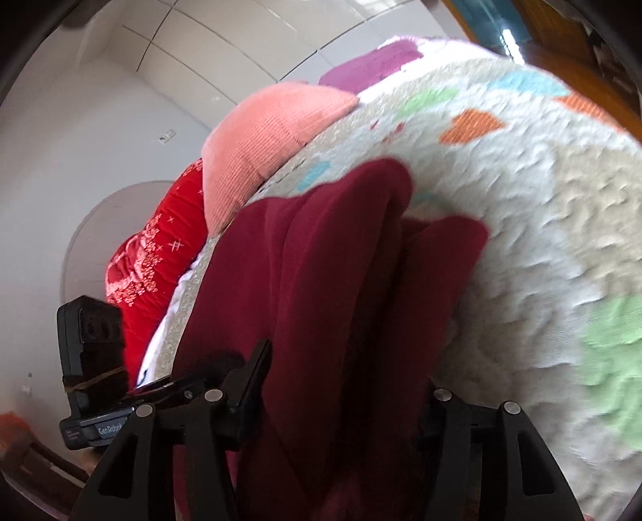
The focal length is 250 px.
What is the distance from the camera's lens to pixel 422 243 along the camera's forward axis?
106 millimetres

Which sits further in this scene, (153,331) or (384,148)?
(153,331)

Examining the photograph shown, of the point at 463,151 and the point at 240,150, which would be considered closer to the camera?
the point at 463,151

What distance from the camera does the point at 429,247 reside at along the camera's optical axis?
103 mm

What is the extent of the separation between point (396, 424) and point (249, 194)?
19.35 inches

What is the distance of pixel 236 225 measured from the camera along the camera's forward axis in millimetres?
210

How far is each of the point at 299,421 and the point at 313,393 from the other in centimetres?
1.1

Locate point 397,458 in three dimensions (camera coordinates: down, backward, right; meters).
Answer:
(0.064, -0.072, 0.028)

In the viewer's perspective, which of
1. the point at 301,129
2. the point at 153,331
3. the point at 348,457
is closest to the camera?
the point at 348,457

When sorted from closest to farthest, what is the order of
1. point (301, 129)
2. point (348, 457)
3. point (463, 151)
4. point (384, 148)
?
point (348, 457)
point (463, 151)
point (384, 148)
point (301, 129)

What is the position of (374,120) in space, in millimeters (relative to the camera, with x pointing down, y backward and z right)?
(-227, -283, 73)

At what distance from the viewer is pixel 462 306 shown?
0.103 m

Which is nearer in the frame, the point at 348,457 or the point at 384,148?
the point at 348,457

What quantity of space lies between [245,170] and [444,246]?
0.437 meters

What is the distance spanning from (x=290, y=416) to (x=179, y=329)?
0.423m

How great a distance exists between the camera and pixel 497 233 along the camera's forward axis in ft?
0.339

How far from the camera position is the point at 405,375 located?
0.276ft

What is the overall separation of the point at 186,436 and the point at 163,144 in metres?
2.239

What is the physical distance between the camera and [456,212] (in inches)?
5.04

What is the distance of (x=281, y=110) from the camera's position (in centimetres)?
37.5

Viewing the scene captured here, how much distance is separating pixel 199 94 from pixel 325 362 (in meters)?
2.456

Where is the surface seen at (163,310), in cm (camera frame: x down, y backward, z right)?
(6.9, -56.0, -42.2)

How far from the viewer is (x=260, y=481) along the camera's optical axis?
6.8cm
